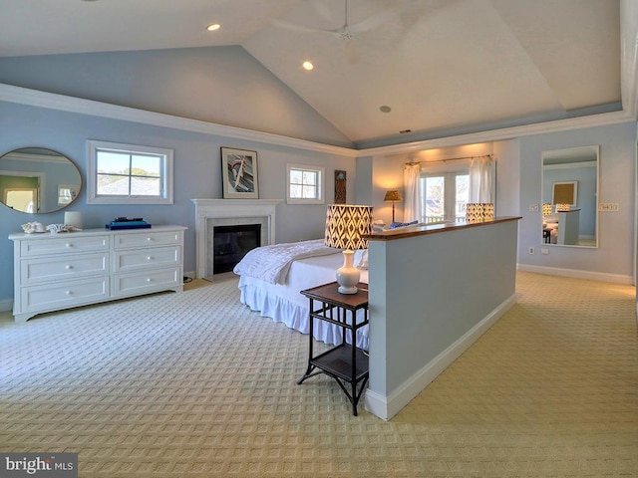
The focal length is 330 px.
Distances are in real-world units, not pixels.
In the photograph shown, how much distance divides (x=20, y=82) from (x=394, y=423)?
199 inches

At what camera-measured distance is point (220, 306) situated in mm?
3924

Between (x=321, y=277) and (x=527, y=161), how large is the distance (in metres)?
4.79

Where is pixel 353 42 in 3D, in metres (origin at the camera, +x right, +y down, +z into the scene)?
(0.51, -2.94, 4.89)

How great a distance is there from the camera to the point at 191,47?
5004mm

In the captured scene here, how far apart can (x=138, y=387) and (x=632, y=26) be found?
4366 mm

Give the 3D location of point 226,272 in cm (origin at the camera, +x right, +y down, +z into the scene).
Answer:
(-159, 58, 566)

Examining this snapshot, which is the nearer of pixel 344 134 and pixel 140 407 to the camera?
pixel 140 407

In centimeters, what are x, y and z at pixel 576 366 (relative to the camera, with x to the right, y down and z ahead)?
(193, 96, 246)

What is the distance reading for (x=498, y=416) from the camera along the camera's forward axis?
1877 millimetres

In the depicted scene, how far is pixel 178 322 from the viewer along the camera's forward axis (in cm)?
337

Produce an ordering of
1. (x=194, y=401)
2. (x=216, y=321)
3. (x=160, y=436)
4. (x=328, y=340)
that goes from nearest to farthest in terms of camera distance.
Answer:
(x=160, y=436)
(x=194, y=401)
(x=328, y=340)
(x=216, y=321)

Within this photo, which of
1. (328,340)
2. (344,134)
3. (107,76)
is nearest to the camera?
(328,340)

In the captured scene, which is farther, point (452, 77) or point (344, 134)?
point (344, 134)

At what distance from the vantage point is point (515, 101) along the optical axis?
5.32 m

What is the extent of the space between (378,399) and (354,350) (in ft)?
0.97

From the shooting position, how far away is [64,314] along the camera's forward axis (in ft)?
11.6

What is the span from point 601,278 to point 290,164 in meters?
5.55

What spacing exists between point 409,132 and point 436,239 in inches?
211

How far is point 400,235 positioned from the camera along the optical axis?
185cm

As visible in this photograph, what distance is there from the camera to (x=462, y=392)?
2115mm

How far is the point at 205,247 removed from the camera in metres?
5.31
